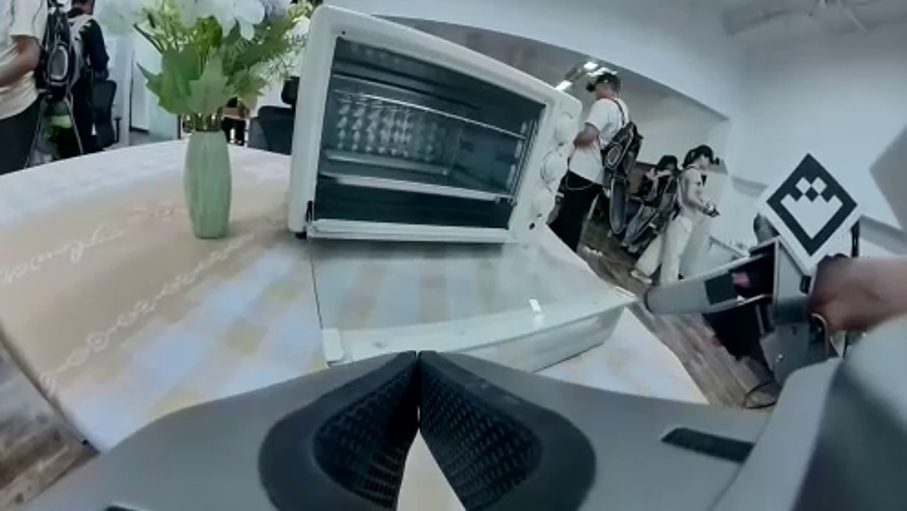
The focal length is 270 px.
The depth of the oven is 34.8 cm.
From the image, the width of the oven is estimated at 26.7 cm.
